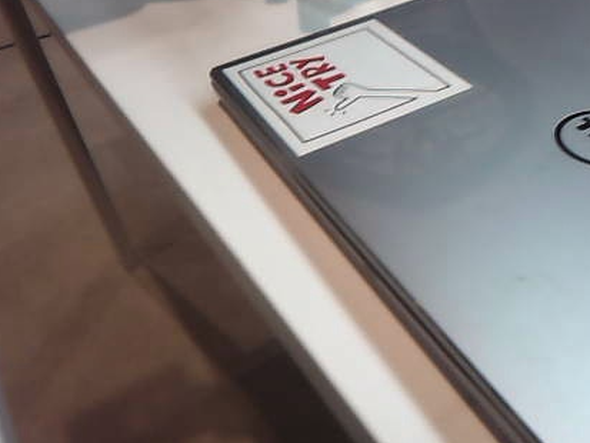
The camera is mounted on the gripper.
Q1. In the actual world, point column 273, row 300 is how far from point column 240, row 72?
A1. 13.5 centimetres

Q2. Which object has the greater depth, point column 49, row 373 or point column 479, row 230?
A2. point column 49, row 373

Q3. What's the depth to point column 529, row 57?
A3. 30.5 centimetres

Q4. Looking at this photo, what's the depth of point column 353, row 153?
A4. 26.7 centimetres

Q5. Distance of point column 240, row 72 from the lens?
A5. 32.5 centimetres

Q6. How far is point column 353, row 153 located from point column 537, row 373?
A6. 12.2 centimetres

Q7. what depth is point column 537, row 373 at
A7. 17.9 centimetres

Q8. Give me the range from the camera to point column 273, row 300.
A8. 23.9 centimetres

